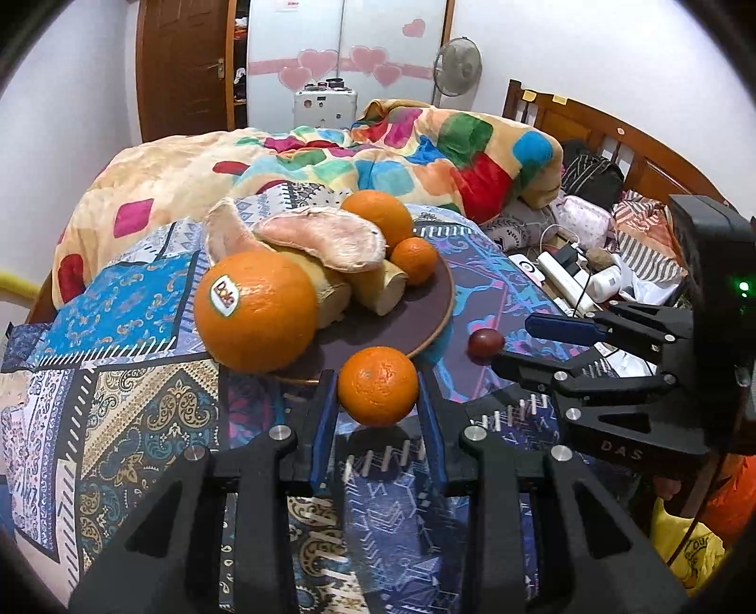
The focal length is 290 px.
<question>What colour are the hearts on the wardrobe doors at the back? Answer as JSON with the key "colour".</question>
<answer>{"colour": "pink"}</answer>
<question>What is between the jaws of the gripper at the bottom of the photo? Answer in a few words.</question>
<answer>a small orange</answer>
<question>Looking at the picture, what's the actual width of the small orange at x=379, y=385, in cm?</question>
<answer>3.2 cm</answer>
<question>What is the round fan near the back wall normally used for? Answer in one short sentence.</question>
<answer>It is used to blow air and keep people cool.</answer>
